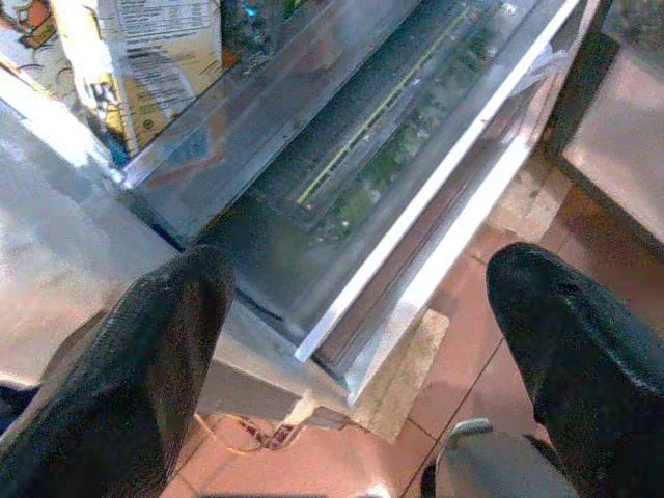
(1) Work out how far pixel (636,103) is from the camera's viewpoint. Give it in millimetres. Leave out the unit.
Solution: 506
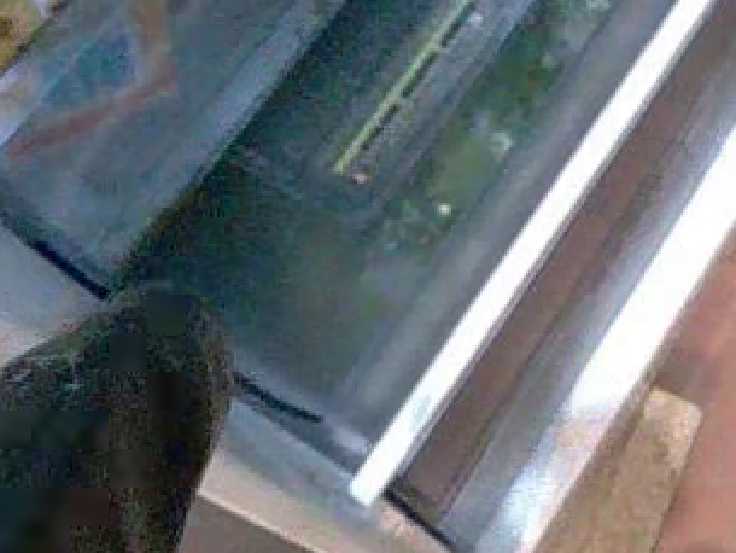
(2) Work out how far pixel (10,163) is from the camera's viewpoint. Give it in millimetres. Leave out the unit.
Solution: 305
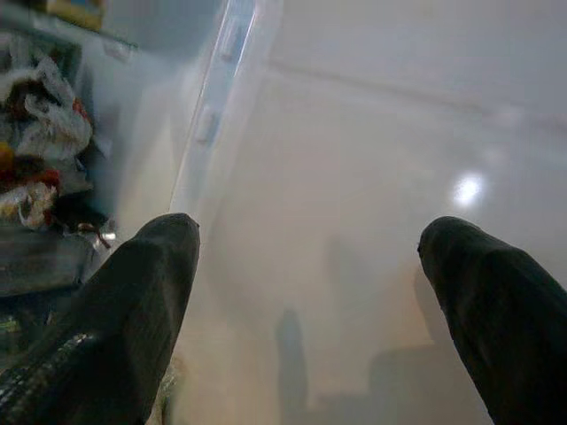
(3) Work out how far pixel (119,250) is from the camera's viewpoint. Give it in millimetres. Leave out the unit.
Solution: 74
